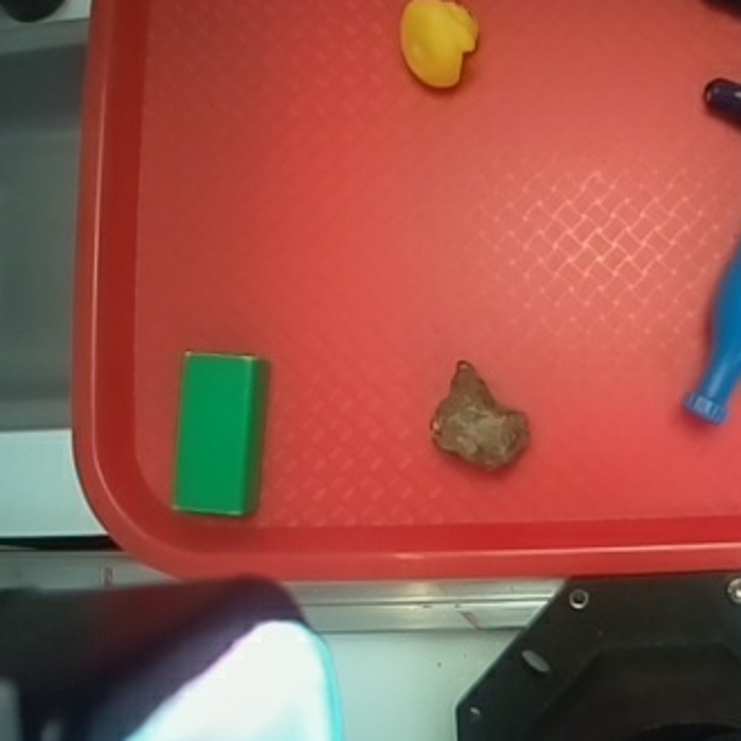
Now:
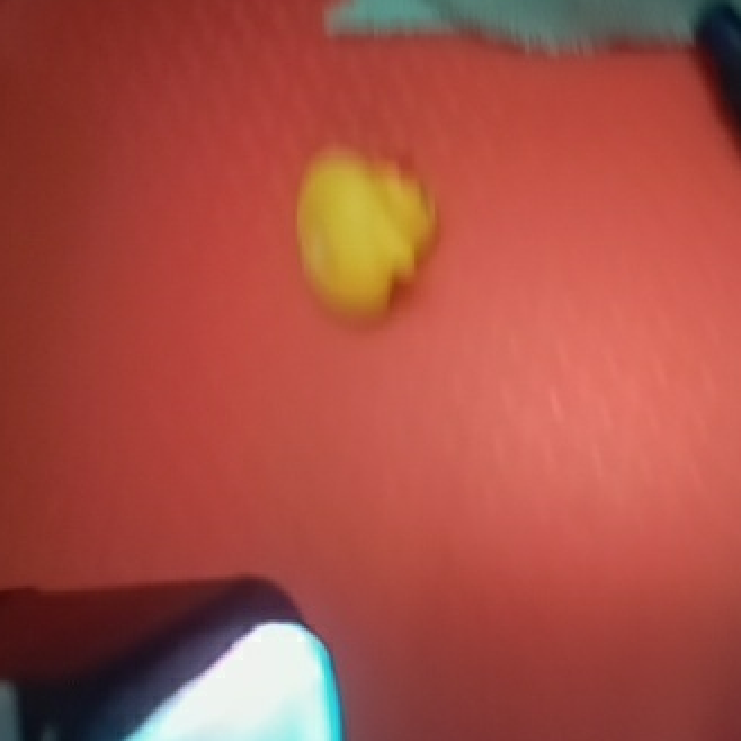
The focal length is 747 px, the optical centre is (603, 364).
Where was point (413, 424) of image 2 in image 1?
[488, 146]
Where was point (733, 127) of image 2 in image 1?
out of view
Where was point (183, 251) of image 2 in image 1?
[332, 76]
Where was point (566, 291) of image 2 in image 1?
[560, 57]
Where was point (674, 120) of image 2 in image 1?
out of view
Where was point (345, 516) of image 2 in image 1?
[461, 202]
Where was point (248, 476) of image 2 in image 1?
[401, 191]
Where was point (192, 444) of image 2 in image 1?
[365, 181]
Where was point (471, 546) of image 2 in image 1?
[535, 204]
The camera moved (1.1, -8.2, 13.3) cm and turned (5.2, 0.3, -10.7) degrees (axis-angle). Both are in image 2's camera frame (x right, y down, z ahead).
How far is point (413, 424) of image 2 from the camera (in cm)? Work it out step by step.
Same point in image 1: (488, 146)
Lens distortion: small
With the camera's turn undone = (488, 146) rotated by (-5.2, -0.3, 10.7) degrees = (522, 200)
Shift in y = 200 - 424 = -224 px
Pixels from centre = 200 - 364 = -164 px
Depth = (focal length * move down - pixels from centre * move ahead) / shift = (747 * (-8.2) - (-164) * 13.3) / (-224) = (-6125.4 - (-2181.2)) / (-224) = -3944.2 / (-224) = 17.6 cm
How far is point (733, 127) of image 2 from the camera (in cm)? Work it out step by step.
Same point in image 1: out of view, so can't triangulate
Depth ≈ 18.9 cm
